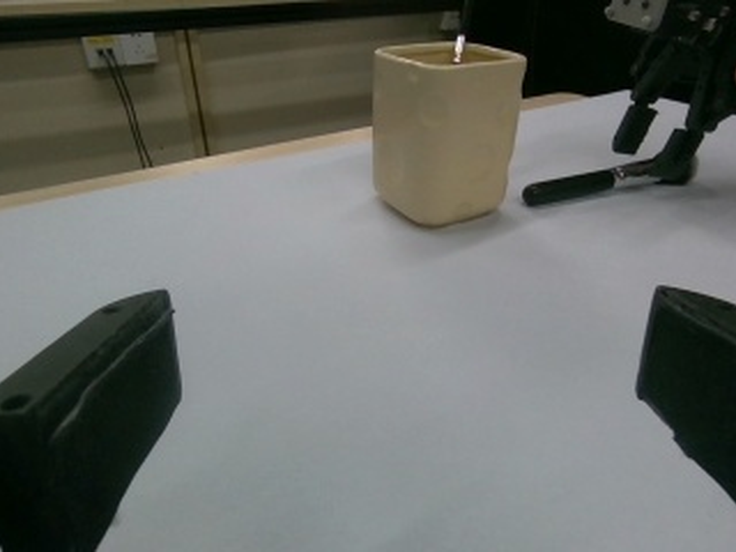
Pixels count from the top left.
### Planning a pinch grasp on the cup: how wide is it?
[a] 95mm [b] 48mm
[a]

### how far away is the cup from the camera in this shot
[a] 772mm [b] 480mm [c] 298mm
[c]

